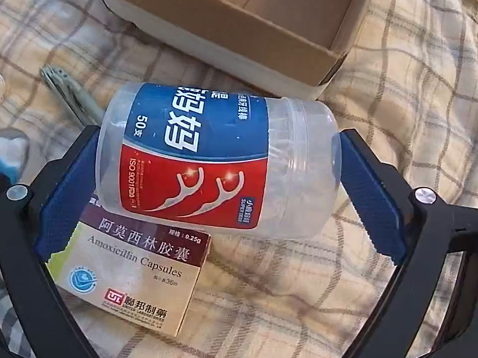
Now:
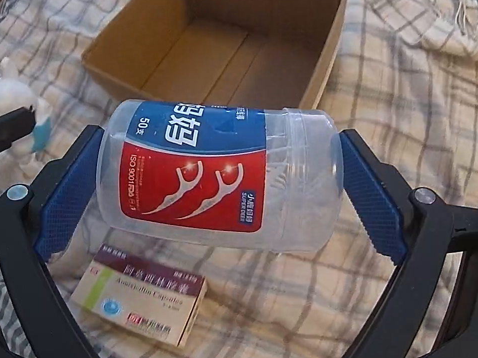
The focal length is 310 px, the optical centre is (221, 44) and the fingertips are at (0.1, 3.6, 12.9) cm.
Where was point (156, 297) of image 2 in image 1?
[144, 266]
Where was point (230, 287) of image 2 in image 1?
[243, 250]
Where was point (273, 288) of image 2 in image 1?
[297, 251]
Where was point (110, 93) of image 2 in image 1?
out of view
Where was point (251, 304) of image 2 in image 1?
[268, 272]
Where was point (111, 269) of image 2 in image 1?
[83, 222]
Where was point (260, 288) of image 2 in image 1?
[282, 251]
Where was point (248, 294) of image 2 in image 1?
[266, 259]
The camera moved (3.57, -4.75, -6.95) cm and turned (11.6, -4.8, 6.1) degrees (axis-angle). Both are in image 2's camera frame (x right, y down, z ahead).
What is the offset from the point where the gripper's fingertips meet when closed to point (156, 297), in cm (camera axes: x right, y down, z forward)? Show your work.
Same point in image 1: (144, 266)
Lens distortion: too large to triangulate
Depth ~ 18.8 cm
Right of the camera ~ -5.4 cm
Down from the camera ~ 21.1 cm
Offset = (right, down, depth) - fingertips = (-5.4, 21.1, 18.8) - (0.1, 3.6, 12.9) = (-5.5, 17.5, 5.9) cm
Would the fingertips close on that exact spot? no
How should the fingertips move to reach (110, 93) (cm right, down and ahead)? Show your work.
Same point in image 1: out of view, so can't triangulate
Depth ~ 31.0 cm
Right of the camera ~ -11.7 cm
Down from the camera ~ 5.2 cm
Offset = (right, down, depth) - fingertips = (-11.7, 5.2, 31.0) - (0.1, 3.6, 12.9) = (-11.8, 1.6, 18.1) cm
Would the fingertips close on that exact spot? no
